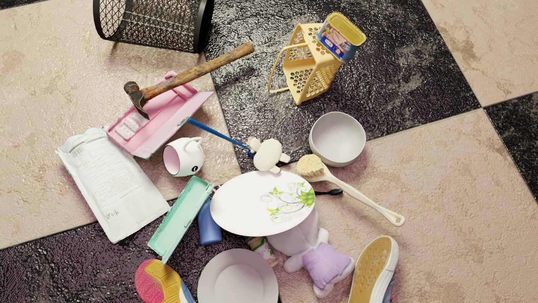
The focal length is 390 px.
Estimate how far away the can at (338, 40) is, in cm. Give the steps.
Opposite edges: (324, 21), (356, 51)
Real size across the view ≈ 9.6 cm
Apparent size = √((356 - 324)² + (51 - 21)²) = 44 px
Distance from the camera = focal length · real size / apparent size = 390 · 9.6 / 44 = 85.1 cm
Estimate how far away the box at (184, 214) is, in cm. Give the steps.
Opposite edges: (205, 181), (157, 253)
Real size across the view ≈ 18.6 cm
Apparent size = √((205 - 157)² + (253 - 181)²) = 87 px
Distance from the camera = focal length · real size / apparent size = 390 · 18.6 / 87 = 83.4 cm
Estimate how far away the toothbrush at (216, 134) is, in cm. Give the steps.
Opposite edges: (187, 118), (254, 154)
Real size across the view ≈ 17.8 cm
Apparent size = √((254 - 187)² + (154 - 118)²) = 76 px
Distance from the camera = focal length · real size / apparent size = 390 · 17.8 / 76 = 91.3 cm
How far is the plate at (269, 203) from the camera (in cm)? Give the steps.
Opposite edges: (210, 203), (315, 203)
Real size across the view ≈ 22.9 cm
Apparent size = 315 - 210 = 105 px
Distance from the camera = focal length · real size / apparent size = 390 · 22.9 / 105 = 85.1 cm
